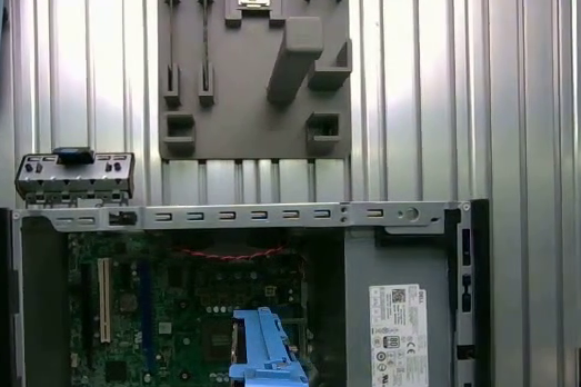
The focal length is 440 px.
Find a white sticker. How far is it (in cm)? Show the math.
Location: (399, 307)
Endpoints: (371, 338), (427, 336)
Apparent span = √((427 - 371)² + (338 - 336)²) = 56 px
True span ≈ 4.2 cm
Depth = focal length · true span / apparent span = 440 · 4.2 / 56 = 33.0 cm
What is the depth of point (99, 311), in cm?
45.4
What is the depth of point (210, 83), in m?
0.45
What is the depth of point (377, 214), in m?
0.31
